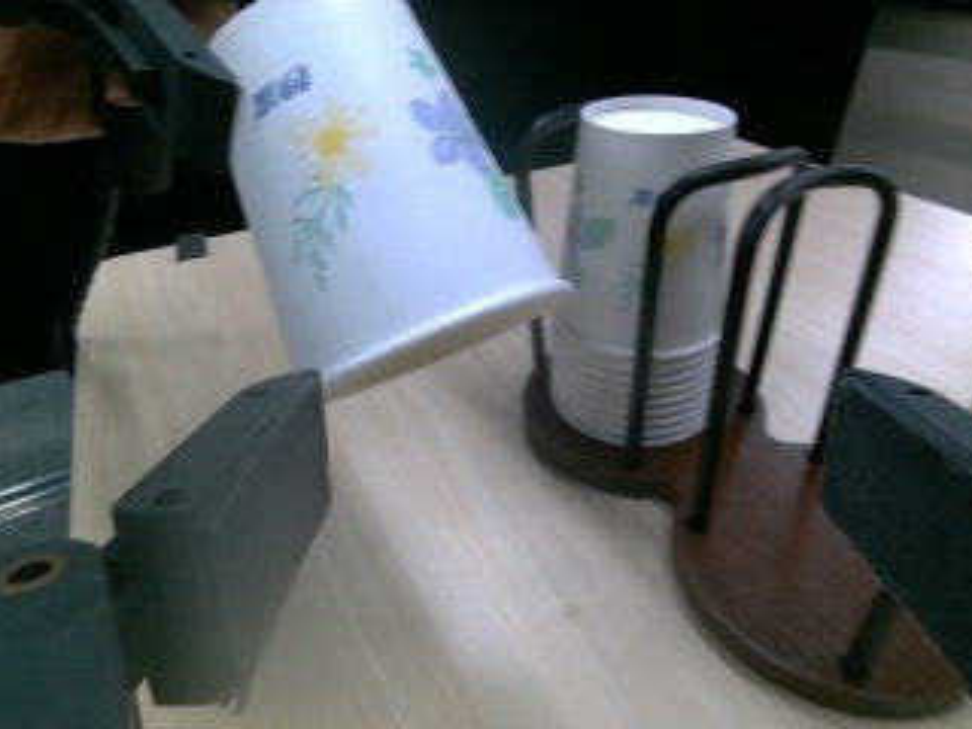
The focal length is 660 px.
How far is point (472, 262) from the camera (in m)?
0.130
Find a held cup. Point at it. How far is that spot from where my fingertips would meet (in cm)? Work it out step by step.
Where the fingertips would meet: pixel (570, 402), depth ≈ 11.2 cm
Held cup: pixel (378, 183), depth ≈ 13.1 cm
Ahead = object depth - fingertip depth = 13.1 - 11.2 = 1.9 cm
Right of the fingertips ≈ -3.7 cm
Down from the fingertips ≈ -4.2 cm
Total distance = sqrt(ahead^2 + right^2 + down^2) = sqrt(1.9^2 + (-3.7)^2 + (-4.2)^2) = 5.9 cm
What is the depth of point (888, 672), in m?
0.187
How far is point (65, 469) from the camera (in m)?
1.199
